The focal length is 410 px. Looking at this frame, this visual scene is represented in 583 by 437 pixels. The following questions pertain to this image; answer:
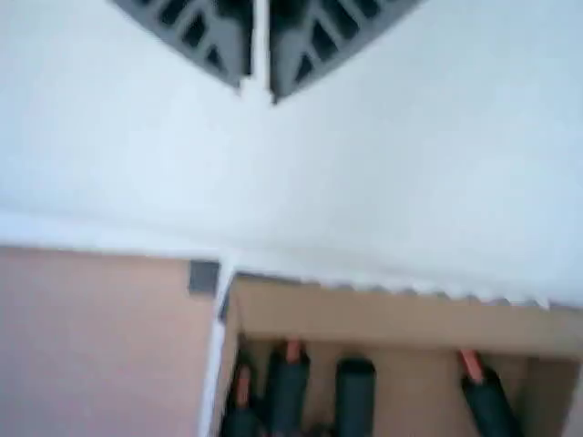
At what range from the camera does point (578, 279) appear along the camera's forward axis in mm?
328

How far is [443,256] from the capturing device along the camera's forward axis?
1.087 feet

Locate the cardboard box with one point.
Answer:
(392, 319)

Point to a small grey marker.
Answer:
(202,276)
